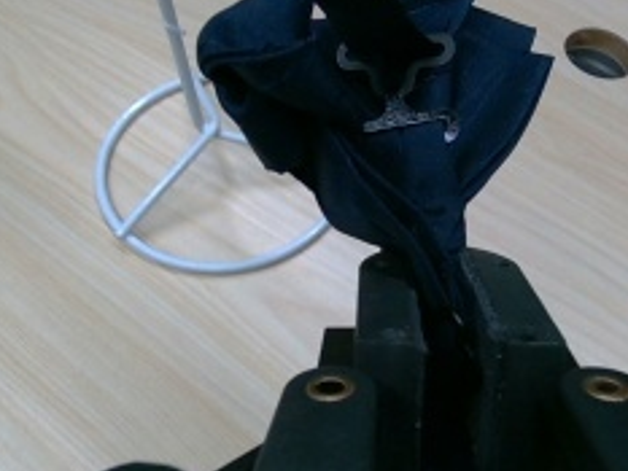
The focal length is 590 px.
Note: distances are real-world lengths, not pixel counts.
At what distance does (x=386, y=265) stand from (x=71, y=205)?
0.260m

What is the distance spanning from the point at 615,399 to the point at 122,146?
31.7 cm

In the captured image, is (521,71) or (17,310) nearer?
(521,71)

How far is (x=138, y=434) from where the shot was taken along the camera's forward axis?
255 mm

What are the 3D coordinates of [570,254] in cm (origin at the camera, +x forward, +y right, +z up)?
(29.7, 13.6, -1.0)

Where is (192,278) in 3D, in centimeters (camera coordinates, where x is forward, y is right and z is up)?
(29.6, -5.8, -2.1)

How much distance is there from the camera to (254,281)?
11.56 inches

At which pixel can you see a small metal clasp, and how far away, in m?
(397, 79), 0.102 m

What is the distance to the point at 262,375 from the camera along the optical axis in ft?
0.878

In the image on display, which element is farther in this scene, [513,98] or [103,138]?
[103,138]

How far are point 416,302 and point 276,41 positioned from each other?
0.044m

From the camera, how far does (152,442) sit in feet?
0.831

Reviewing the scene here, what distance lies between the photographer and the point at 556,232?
305 mm

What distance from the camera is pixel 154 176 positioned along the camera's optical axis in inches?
13.04

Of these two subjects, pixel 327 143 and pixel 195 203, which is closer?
pixel 327 143

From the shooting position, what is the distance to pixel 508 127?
10.9 cm

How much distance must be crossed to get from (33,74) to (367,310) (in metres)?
0.355

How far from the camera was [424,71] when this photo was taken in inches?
4.00
